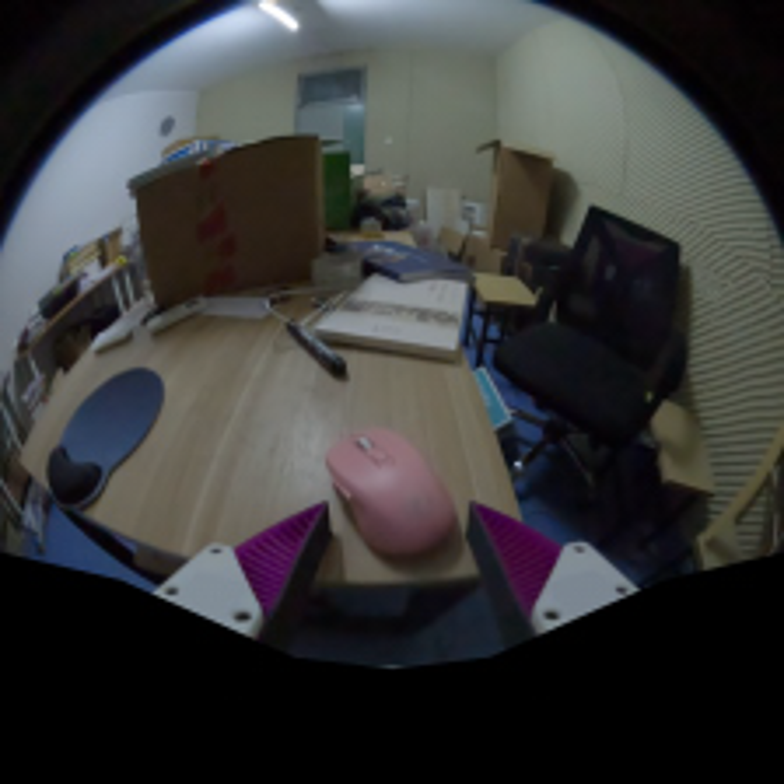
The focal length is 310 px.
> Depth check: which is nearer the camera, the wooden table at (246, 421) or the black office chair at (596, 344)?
The wooden table
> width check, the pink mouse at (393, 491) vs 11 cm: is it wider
No
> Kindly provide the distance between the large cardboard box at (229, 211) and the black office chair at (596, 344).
118.9 cm
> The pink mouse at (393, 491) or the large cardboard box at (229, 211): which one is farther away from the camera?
The large cardboard box
